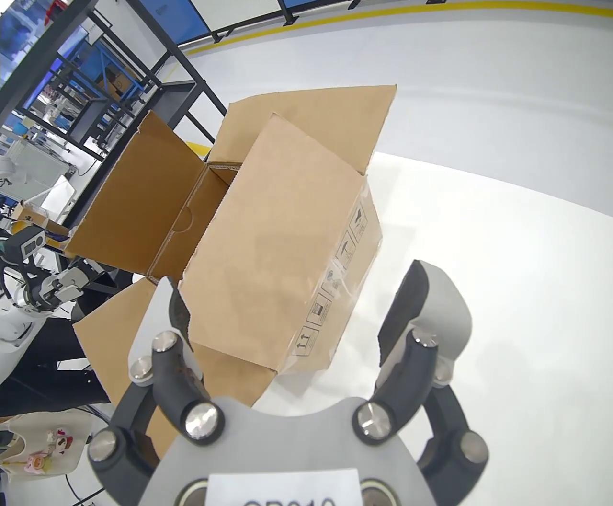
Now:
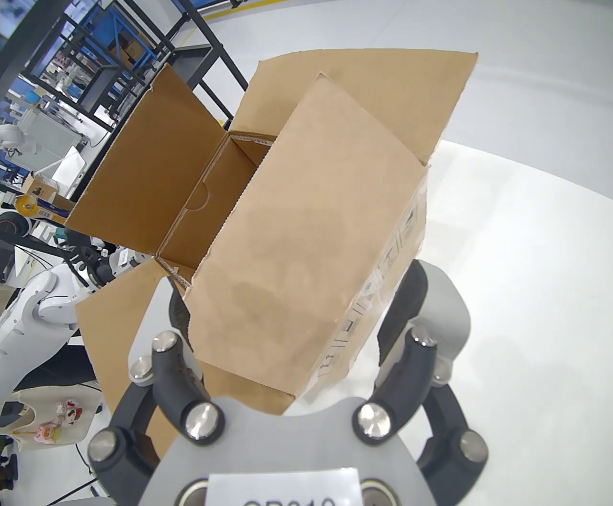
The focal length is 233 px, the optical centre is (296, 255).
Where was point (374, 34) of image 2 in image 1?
[345, 64]
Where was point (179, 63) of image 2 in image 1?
[165, 97]
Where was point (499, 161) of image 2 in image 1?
[438, 170]
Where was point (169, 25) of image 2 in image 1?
[154, 59]
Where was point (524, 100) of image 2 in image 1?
[481, 116]
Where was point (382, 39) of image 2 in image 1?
[353, 68]
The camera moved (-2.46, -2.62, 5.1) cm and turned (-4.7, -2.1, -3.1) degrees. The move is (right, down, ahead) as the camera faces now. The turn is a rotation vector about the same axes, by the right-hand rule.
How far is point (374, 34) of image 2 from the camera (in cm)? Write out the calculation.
Match in image 1: (345, 64)
Lens distortion: too large to triangulate
Depth by eye ≈ 140.3 cm
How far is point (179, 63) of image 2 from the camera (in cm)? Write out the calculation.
Match in image 1: (165, 97)
Lens distortion: too large to triangulate
Depth by eye ≈ 80.3 cm
